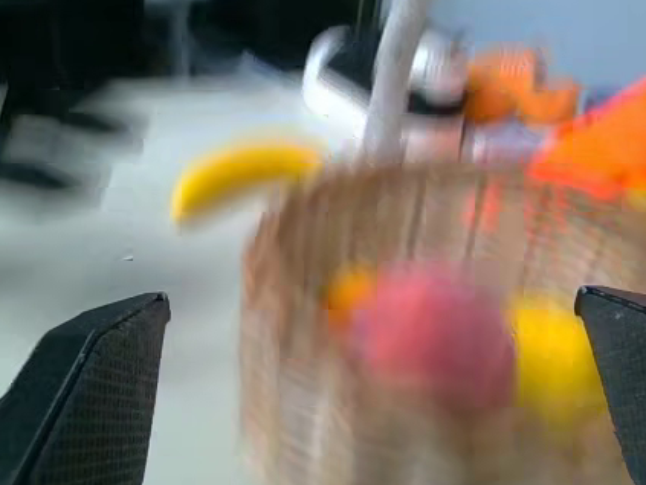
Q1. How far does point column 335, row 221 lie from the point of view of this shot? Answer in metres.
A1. 0.332 m.

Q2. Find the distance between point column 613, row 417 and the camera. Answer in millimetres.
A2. 89 mm.

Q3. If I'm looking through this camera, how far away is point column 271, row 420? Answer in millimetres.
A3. 240 mm.

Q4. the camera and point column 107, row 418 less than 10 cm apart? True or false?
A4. True.

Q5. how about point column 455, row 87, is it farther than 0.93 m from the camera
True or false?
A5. False.

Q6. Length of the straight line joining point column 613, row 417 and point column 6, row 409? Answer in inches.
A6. 3.2 in.

